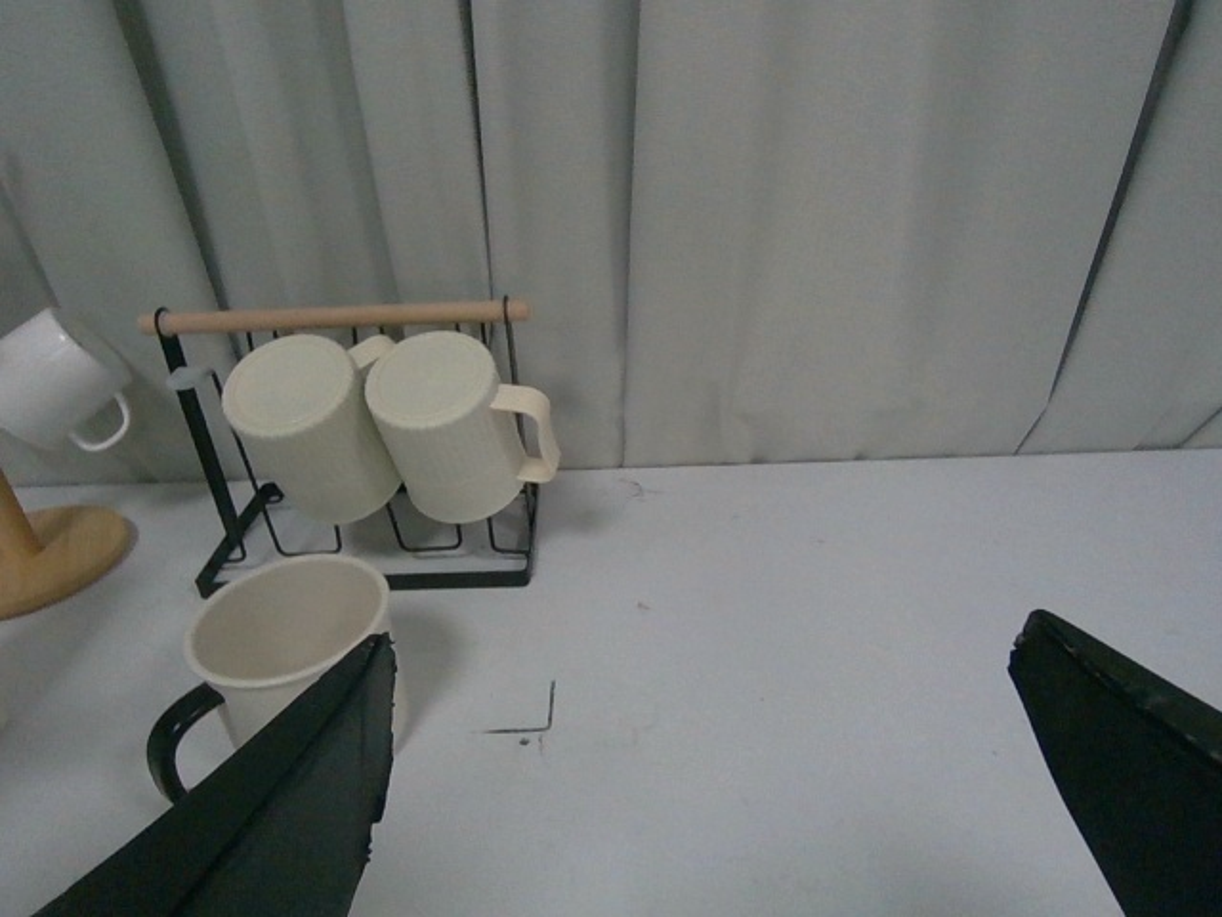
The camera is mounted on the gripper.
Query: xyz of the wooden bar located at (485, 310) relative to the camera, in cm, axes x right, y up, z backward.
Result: (-7.9, 9.9, -48.0)
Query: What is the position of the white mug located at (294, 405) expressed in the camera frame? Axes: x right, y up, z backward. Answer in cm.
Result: (-17.4, 3.4, -41.6)
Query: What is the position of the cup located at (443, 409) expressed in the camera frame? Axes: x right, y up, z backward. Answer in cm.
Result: (-9.1, 3.2, -41.3)
